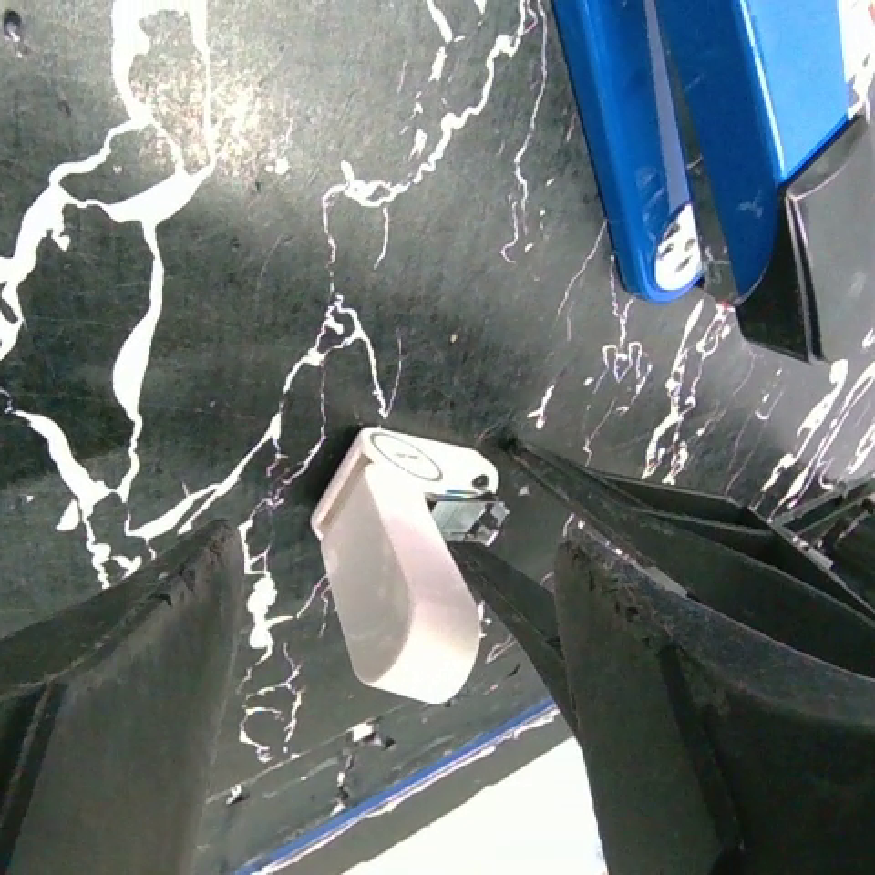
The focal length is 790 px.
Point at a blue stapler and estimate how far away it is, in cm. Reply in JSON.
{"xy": [720, 108], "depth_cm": 15.4}
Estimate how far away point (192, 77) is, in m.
0.128
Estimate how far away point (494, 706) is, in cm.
36.4
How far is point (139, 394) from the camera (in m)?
0.156
